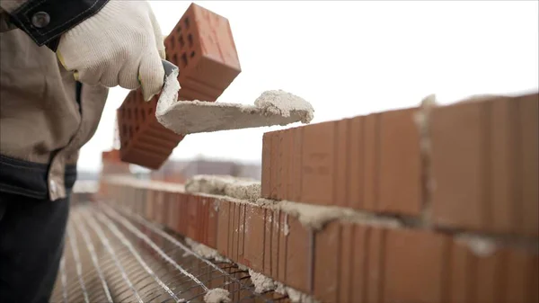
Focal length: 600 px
I'd like to know which is nearer the camera: the metal trowel at (225, 112) or the red brick at (458, 164). -> the red brick
Depth estimate for the brick with holes at (144, 133), please. In cm, please. Round it. -> approximately 79 cm
